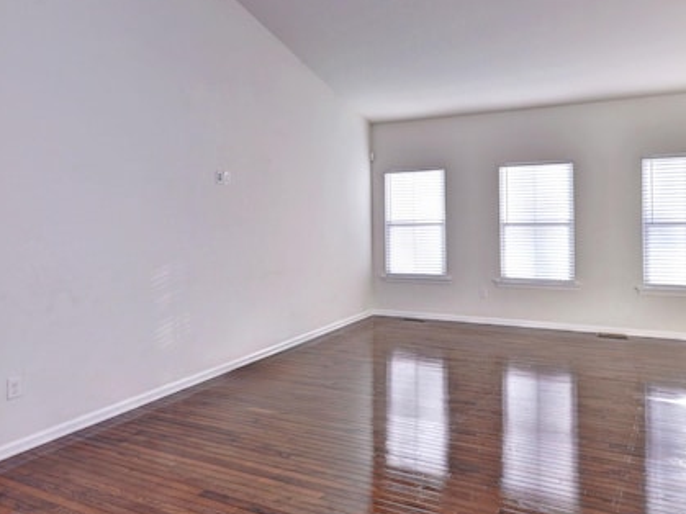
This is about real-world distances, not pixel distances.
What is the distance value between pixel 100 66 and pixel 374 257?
14.8 feet

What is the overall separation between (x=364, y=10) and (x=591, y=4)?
1.88 m

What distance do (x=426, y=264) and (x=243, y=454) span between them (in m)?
4.37

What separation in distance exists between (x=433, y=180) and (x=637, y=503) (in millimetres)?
4970

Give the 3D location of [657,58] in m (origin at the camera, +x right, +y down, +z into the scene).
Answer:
(2.92, -1.85, 4.68)

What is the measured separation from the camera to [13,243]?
317 cm

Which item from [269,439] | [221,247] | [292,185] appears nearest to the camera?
[269,439]

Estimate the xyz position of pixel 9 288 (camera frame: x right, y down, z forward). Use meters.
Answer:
(-1.89, 0.18, 3.15)

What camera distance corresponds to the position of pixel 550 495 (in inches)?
99.6

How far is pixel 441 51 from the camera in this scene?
502 cm

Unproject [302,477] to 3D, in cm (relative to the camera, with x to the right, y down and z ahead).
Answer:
(-20, 113, 281)

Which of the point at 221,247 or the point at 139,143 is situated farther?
the point at 221,247

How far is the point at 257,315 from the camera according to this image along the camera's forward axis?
5.21 meters

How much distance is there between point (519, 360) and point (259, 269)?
2618mm

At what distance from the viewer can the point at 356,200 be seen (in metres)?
6.95

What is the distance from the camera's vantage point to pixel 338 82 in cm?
605

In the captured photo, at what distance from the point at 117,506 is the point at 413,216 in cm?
521

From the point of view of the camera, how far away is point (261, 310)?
525 centimetres

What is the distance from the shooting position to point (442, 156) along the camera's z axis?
6815 mm

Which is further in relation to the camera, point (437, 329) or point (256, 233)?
point (437, 329)

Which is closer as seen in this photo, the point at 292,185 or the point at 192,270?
the point at 192,270

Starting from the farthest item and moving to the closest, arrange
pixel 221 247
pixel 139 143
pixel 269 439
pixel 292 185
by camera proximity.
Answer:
pixel 292 185
pixel 221 247
pixel 139 143
pixel 269 439

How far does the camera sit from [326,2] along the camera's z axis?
14.9ft
